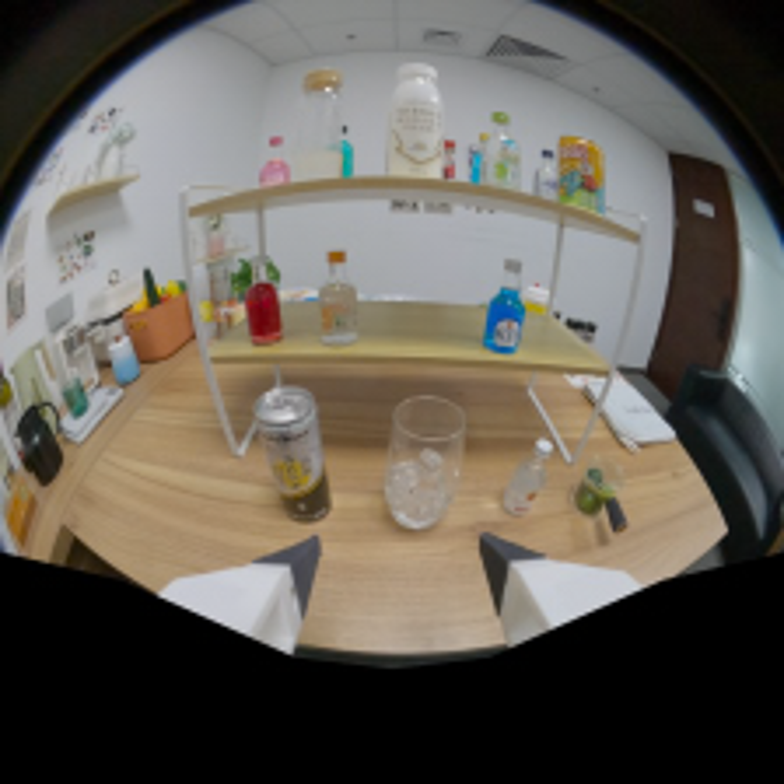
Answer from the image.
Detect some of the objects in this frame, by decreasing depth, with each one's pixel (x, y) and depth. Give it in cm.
orange basket: [155, 334]; 58.8 cm
two-tier wooden shelf: [393, 334]; 34.4 cm
glass with ice: [428, 435]; 30.3 cm
blue liquid bottle: [502, 334]; 29.8 cm
small glass with lime: [600, 481]; 29.4 cm
small clear bottle: [274, 173]; 29.1 cm
white bottle: [526, 481]; 29.0 cm
red liquid bottle: [260, 299]; 28.7 cm
small clear bottle: [337, 299]; 28.4 cm
white bottle: [547, 183]; 28.2 cm
silver beverage can: [288, 418]; 23.5 cm
small clear bottle: [502, 152]; 20.0 cm

